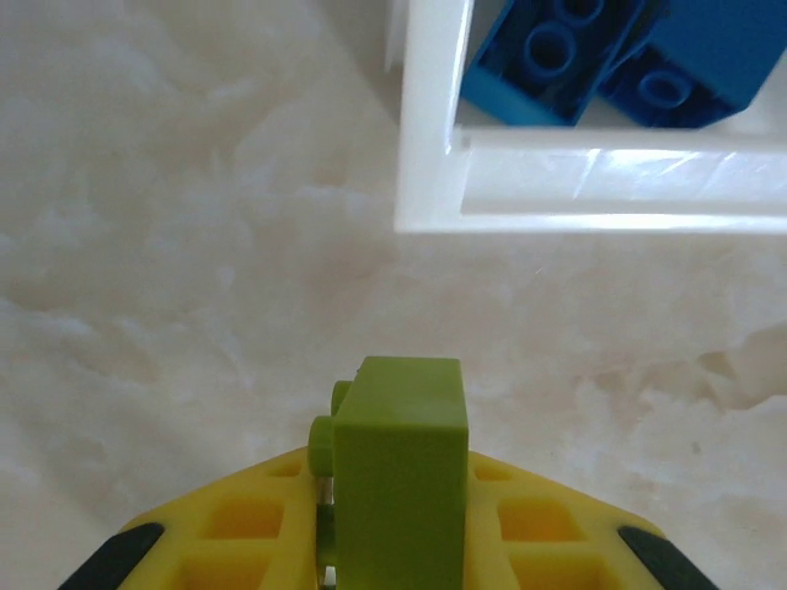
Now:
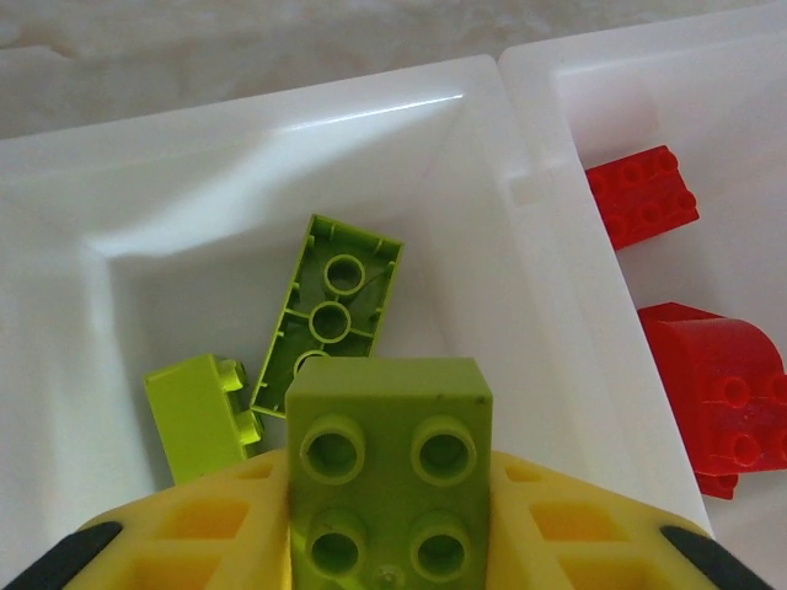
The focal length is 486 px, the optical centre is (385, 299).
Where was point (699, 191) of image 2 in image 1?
out of view
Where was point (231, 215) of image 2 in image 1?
out of view
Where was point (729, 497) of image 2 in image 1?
out of view
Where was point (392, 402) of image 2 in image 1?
moved
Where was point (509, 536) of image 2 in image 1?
on the gripper
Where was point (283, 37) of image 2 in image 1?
out of view
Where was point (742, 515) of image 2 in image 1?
out of view
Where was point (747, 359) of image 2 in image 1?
out of view
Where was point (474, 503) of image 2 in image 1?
on the gripper
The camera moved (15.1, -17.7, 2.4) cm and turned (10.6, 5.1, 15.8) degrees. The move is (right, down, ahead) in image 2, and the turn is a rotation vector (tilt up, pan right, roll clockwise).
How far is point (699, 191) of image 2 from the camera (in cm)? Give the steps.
Match in image 1: out of view, so can't triangulate
Estimated depth ~ 19.9 cm
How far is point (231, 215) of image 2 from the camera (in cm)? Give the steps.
Match in image 1: out of view, so can't triangulate
Estimated depth ~ 13.7 cm
